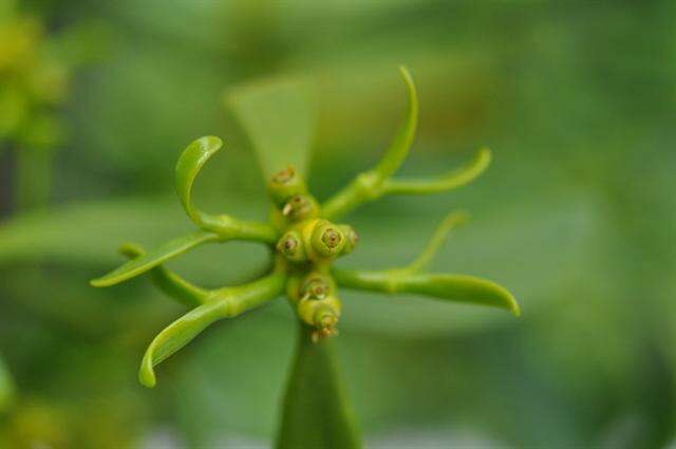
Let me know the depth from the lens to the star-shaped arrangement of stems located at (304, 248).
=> 13 centimetres
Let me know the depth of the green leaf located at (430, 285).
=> 14 centimetres
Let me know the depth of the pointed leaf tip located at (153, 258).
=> 12 centimetres
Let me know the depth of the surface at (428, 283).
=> 14 centimetres
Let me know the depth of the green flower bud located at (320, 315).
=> 13 centimetres
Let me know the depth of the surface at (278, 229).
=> 14 centimetres
